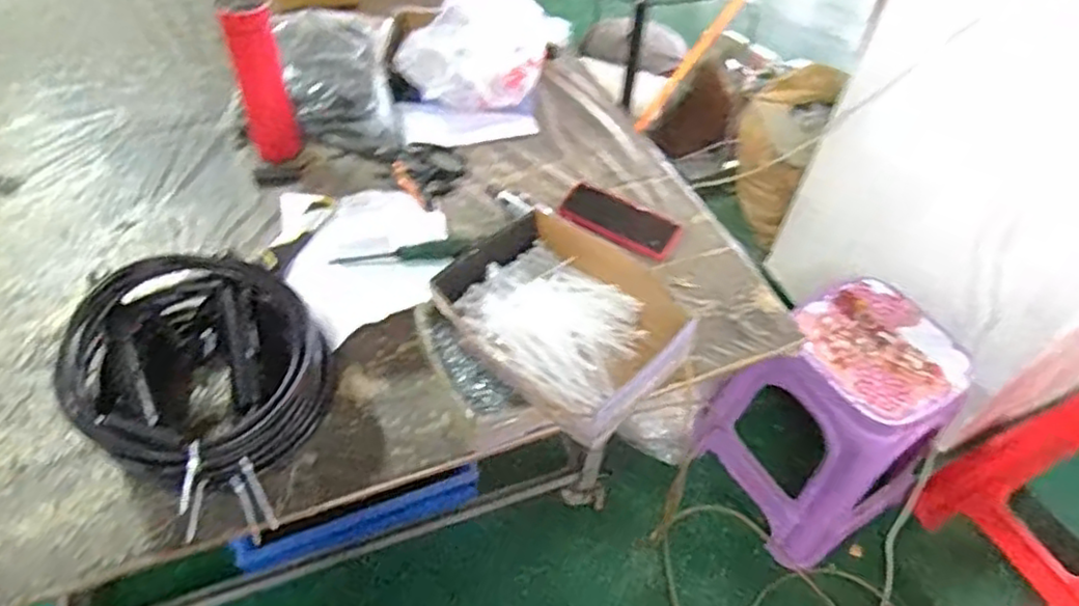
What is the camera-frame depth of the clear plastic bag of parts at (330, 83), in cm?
110.8
